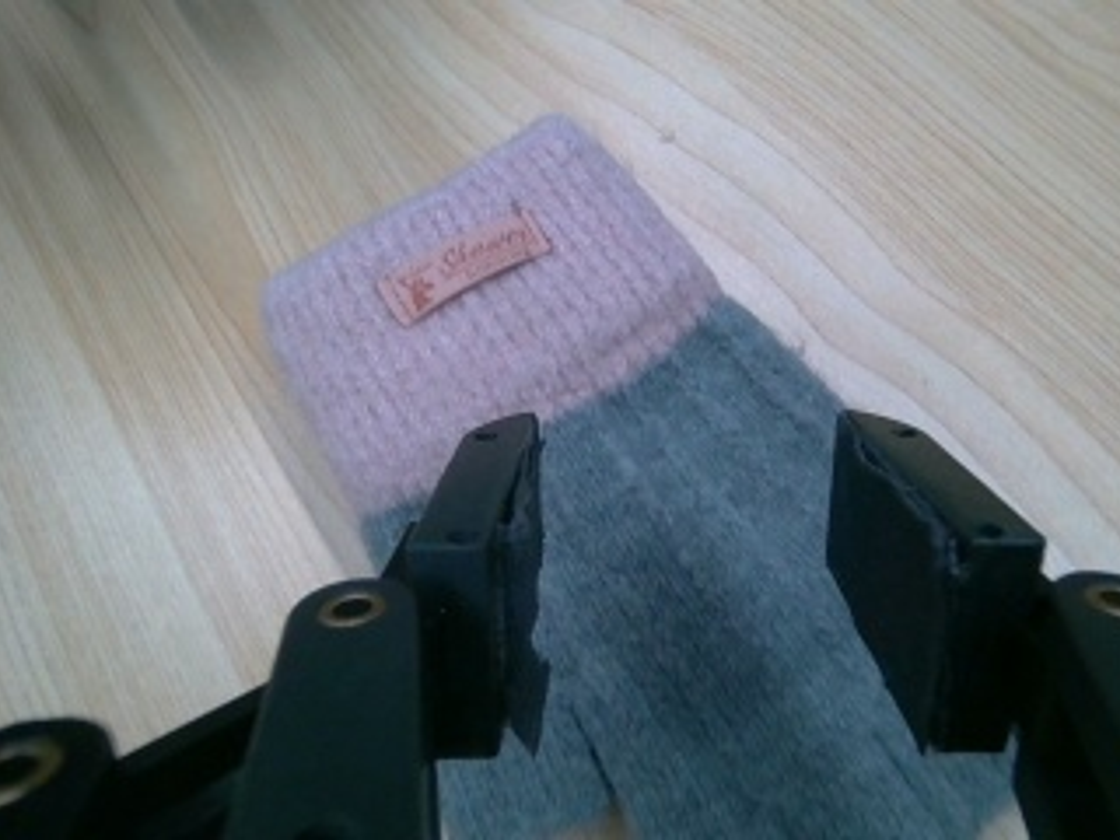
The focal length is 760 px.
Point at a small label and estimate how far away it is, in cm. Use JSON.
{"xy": [505, 243], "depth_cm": 14.3}
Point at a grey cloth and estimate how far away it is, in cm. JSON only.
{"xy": [722, 719], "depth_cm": 12.9}
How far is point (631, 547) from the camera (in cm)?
13.3
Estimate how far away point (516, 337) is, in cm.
13.9
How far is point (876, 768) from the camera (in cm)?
12.6
